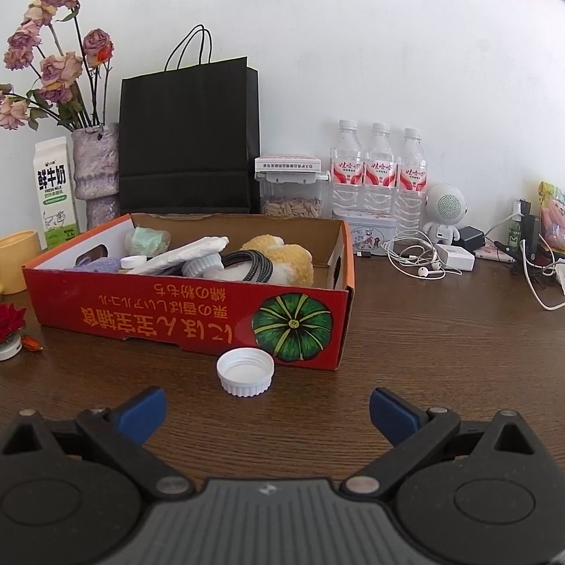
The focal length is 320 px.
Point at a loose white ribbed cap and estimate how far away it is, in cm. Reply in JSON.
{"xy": [245, 372], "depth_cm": 22.8}
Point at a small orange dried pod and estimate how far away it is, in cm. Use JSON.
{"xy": [32, 343], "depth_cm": 25.7}
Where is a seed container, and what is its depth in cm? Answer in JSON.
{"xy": [290, 191], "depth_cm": 49.4}
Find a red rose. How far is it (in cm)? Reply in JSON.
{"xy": [3, 324], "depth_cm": 23.8}
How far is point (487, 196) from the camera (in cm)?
53.5
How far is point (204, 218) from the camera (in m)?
0.440
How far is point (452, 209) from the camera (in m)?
0.508
